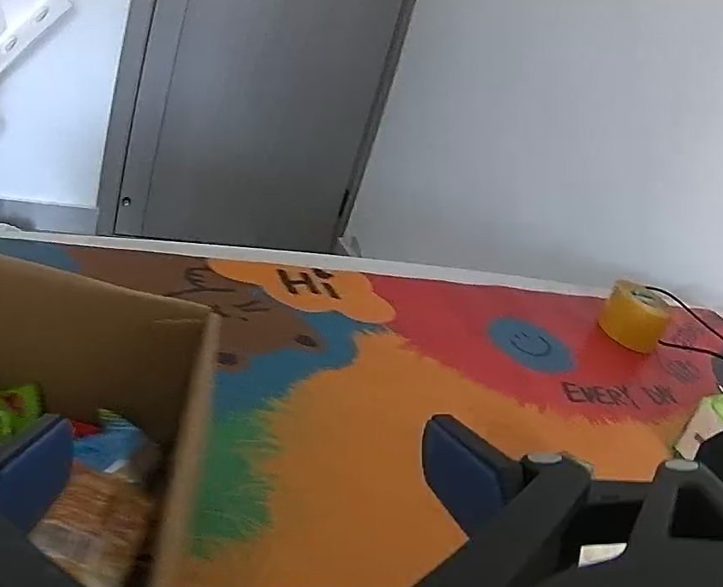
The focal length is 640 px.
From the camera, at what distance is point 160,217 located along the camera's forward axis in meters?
2.001

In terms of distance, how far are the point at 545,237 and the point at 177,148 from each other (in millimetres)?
1166

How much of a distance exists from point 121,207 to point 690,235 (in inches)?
64.79

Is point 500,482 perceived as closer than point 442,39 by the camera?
Yes

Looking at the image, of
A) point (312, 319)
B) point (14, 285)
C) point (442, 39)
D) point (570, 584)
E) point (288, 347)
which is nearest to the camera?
point (570, 584)

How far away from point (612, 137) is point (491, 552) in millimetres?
1284

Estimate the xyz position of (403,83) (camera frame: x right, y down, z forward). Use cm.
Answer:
(14.9, -67.4, 197.6)

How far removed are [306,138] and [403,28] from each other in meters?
0.494

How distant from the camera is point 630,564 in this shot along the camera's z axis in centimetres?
6.9

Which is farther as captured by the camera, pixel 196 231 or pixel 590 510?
pixel 196 231

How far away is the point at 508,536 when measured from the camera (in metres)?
0.079

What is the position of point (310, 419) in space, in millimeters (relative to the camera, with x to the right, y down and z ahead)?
(-32, 81, 404)

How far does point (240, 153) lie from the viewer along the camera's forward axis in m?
1.993

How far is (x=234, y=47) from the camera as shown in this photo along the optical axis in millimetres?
1795

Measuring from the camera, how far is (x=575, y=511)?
0.297ft

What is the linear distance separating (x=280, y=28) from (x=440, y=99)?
1.767ft

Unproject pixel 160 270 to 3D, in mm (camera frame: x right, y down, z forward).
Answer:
(-163, -19, 500)

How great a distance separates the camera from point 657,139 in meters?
1.099

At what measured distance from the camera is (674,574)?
0.065 metres

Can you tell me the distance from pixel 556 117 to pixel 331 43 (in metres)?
0.868

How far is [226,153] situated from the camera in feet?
6.478

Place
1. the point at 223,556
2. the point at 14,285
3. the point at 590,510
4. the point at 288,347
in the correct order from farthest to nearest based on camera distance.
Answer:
the point at 288,347 → the point at 223,556 → the point at 14,285 → the point at 590,510

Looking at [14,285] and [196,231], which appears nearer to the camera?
[14,285]
